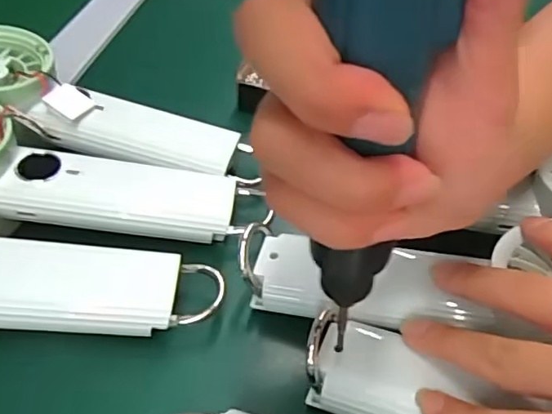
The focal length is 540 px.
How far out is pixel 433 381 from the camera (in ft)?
0.74

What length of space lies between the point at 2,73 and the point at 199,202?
0.14 metres

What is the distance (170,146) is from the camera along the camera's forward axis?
0.33 m

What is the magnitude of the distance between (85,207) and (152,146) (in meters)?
0.06

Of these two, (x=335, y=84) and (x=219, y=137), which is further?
(x=219, y=137)

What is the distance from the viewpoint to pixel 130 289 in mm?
267

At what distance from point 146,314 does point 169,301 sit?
1.2 cm

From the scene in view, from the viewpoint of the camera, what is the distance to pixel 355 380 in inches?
9.13

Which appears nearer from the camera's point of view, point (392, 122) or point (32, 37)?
point (392, 122)

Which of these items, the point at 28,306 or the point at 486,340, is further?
the point at 28,306

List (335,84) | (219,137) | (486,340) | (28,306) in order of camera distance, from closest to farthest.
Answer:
(335,84) → (486,340) → (28,306) → (219,137)

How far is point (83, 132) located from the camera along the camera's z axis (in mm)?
322

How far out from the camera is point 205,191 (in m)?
0.31

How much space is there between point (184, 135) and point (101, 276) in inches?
4.18

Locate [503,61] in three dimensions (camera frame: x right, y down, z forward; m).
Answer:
(0.061, -0.039, 0.136)

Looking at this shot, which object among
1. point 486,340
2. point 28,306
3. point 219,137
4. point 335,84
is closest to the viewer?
point 335,84

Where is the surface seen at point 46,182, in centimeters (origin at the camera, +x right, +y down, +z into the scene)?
(-11.5, -1.3, 29.0)

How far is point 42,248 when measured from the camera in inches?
10.74

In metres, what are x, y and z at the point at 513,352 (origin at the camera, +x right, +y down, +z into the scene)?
(0.086, 0.052, 0.190)

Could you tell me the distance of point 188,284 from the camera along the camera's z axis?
0.30 metres

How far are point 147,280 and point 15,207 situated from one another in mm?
80

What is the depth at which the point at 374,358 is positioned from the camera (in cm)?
23.7

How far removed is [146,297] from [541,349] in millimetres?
174
